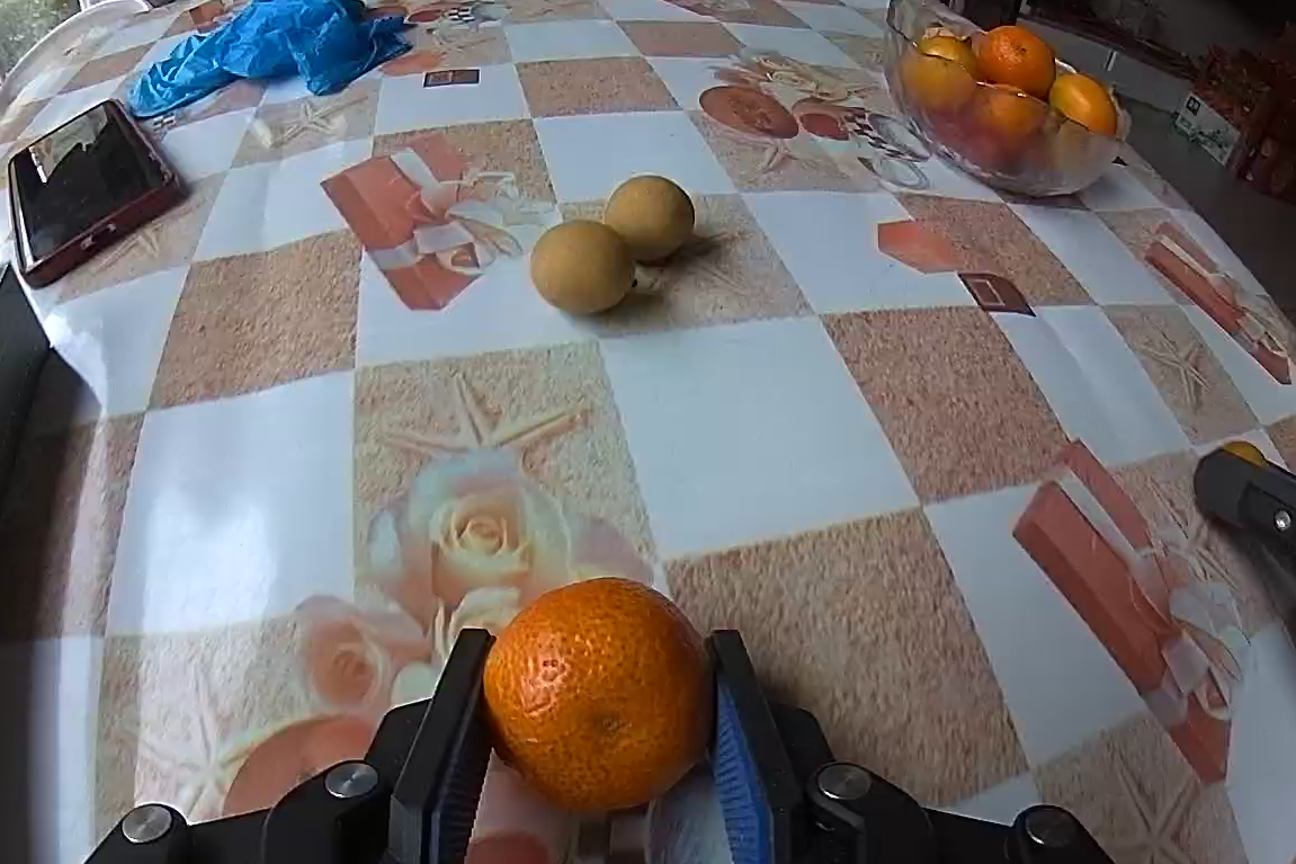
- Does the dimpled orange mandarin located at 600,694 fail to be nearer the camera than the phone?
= no
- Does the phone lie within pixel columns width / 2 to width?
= no
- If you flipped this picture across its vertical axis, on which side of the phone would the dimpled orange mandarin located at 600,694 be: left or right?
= left
